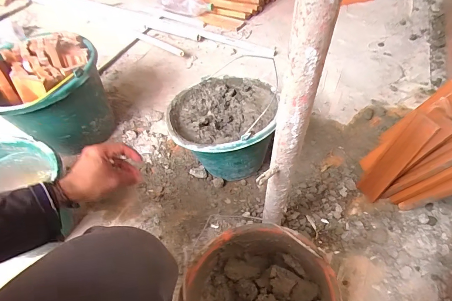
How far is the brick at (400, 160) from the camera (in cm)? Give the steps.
Endpoints: (428, 117), (363, 193)
Real span ≈ 22.7 cm
Span in pixels = √((428 - 363)² + (193 - 117)²) = 100 px
Focal length ≈ 280 px
Depth = focal length × real span / span in pixels = 280 × 22.7 / 100 = 63.6 cm
